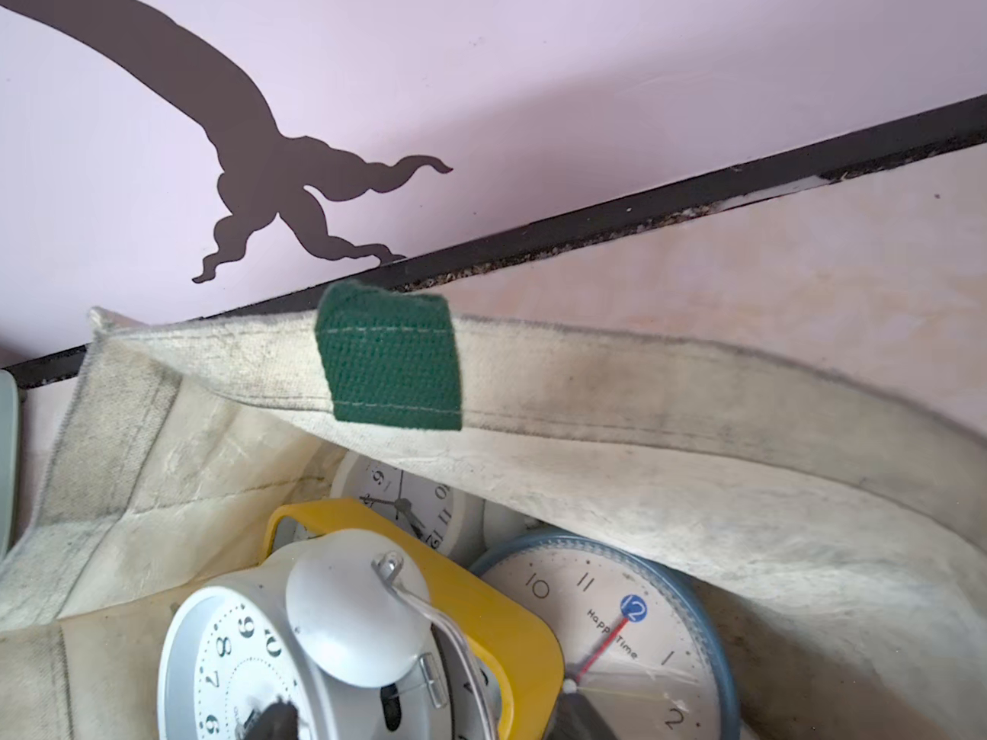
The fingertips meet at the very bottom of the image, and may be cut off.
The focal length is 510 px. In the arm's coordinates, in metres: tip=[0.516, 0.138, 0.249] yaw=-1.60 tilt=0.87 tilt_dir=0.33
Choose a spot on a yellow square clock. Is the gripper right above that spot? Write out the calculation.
Yellow square clock: pixel (503, 624)
Going straight down, the gripper lands at: (546, 679)
Gap right in the image ≈ -0.015 m
Gap up in the image ≈ 0.020 m
Image right, in the arm's axes = (cos(yaw), sin(yaw)) = (cos(-1.60), sin(-1.60)) = (-0.029, -1.000)
Image up, in the arm's axes = (-sin(yaw), cos(yaw)) = (1.000, -0.029)
Move = gap right × image right + gap up × image up = -0.015 × (-0.029, -1.000) + 0.020 × (1.000, -0.029) = (0.020, 0.014) m
New position = tip + move = (0.516, 0.138) + (0.020, 0.014) = (0.536, 0.152) m
Distance to move = √(0.020² + 0.014²) = 0.024 m
Lined up (within 0.02 m)? 0.024 ≥ 0.02, so no
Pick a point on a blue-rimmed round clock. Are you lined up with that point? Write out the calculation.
Blue-rimmed round clock: pixel (640, 655)
Going straight down, the gripper lands at: (546, 679)
Gap right in the image ≈ 0.036 m
Gap up in the image ≈ 0.009 m
Image right, in the arm's axes = (cos(yaw), sin(yaw)) = (cos(-1.60), sin(-1.60)) = (-0.029, -1.000)
Image up, in the arm's axes = (-sin(yaw), cos(yaw)) = (1.000, -0.029)
Move = gap right × image right + gap up × image up = 0.036 × (-0.029, -1.000) + 0.009 × (1.000, -0.029) = (0.008, -0.036) m
New position = tip + move = (0.516, 0.138) + (0.008, -0.036) = (0.524, 0.102) m
Distance to move = √(0.008² + (-0.036)²) = 0.037 m
Lined up (within 0.02 m)? 0.037 ≥ 0.02, so no
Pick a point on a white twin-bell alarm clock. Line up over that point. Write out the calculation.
White twin-bell alarm clock: pixel (347, 712)
Going straight down, the gripper lands at: (546, 679)
Gap right in the image ≈ -0.050 m
Gap up in the image ≈ -0.005 m
Image right, in the arm's axes = (cos(yaw), sin(yaw)) = (cos(-1.60), sin(-1.60)) = (-0.029, -1.000)
Image up, in the arm's axes = (-sin(yaw), cos(yaw)) = (1.000, -0.029)
Move = gap right × image right + gap up × image up = -0.050 × (-0.029, -1.000) + (-0.005) × (1.000, -0.029) = (-0.004, 0.050) m
New position = tip + move = (0.516, 0.138) + (-0.004, 0.050) = (0.512, 0.188) m
Distance to move = √((-0.004)² + 0.050²) = 0.050 m
Lined up before the move (within 0.02 m)? 0.050 ≥ 0.02, so no
